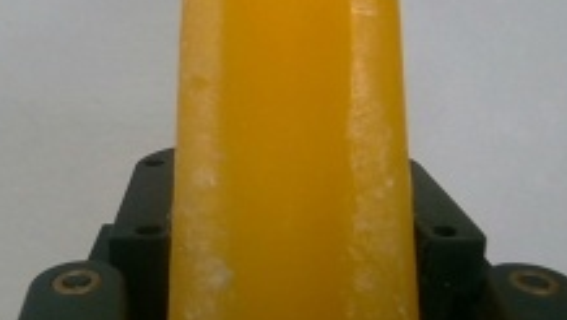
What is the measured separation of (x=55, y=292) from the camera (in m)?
0.07

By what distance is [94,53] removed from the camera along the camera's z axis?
0.583 ft

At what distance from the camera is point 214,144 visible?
0.08m

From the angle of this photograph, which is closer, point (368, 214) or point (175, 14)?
point (368, 214)

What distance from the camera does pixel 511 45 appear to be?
0.21 metres

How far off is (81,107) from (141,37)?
0.03m

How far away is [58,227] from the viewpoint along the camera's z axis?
0.512 ft

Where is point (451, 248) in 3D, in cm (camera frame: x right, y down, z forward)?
(2.4, 1.3, 8.2)

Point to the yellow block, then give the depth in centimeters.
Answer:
(290, 219), 7.3 centimeters

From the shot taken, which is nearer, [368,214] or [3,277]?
[368,214]

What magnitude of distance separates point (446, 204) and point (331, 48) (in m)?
0.03

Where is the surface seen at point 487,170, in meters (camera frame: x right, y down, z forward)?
(0.068, 0.004, 0.195)

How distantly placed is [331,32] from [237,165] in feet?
0.07

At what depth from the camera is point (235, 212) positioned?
7.3 centimetres

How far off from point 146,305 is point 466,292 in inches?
1.85

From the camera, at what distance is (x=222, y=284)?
70 millimetres

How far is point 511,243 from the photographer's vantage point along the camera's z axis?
187mm
